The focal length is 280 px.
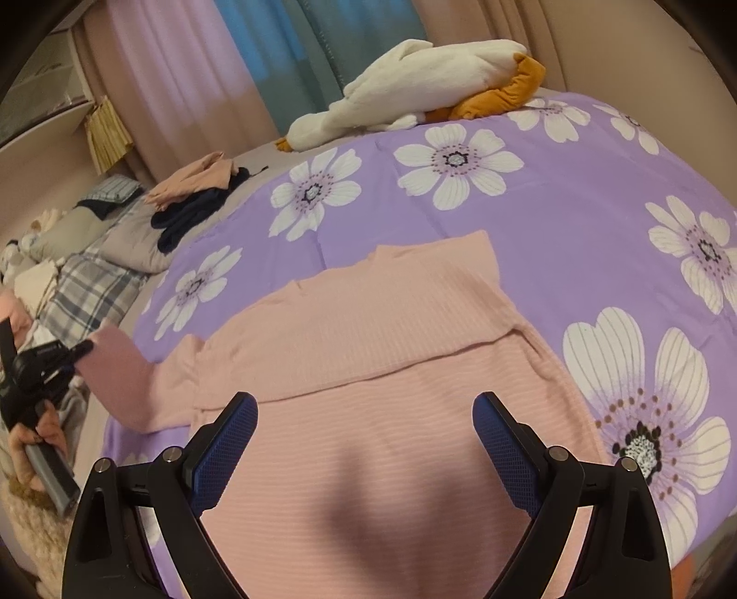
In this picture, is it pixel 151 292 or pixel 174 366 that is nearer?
pixel 174 366

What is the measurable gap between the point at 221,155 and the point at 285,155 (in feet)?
0.763

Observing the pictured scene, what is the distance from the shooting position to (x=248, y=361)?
0.308m

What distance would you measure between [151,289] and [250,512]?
778 mm

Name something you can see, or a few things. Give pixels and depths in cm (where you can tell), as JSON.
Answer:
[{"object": "sleeve", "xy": [119, 383]}, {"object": "grey pillow", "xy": [133, 239], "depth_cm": 69.6}, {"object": "purple flowered cloth", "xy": [529, 239], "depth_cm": 28.9}]

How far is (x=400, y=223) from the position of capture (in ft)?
1.302

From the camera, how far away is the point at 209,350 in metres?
0.355

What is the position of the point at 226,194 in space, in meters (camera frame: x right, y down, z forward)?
(-0.387, -0.335, 0.662)

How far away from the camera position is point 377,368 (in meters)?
0.241

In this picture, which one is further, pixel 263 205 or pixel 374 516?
pixel 263 205

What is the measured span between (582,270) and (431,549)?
288 millimetres

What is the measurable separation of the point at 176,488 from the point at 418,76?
706mm

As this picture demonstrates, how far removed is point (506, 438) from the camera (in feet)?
0.263

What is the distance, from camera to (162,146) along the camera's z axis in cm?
104.2

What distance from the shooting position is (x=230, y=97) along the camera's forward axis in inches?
37.99

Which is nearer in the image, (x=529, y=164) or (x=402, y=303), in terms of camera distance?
(x=402, y=303)

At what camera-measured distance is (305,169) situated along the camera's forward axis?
57.0 cm

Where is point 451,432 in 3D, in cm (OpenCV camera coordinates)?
(6.0, 8.3, 18.5)
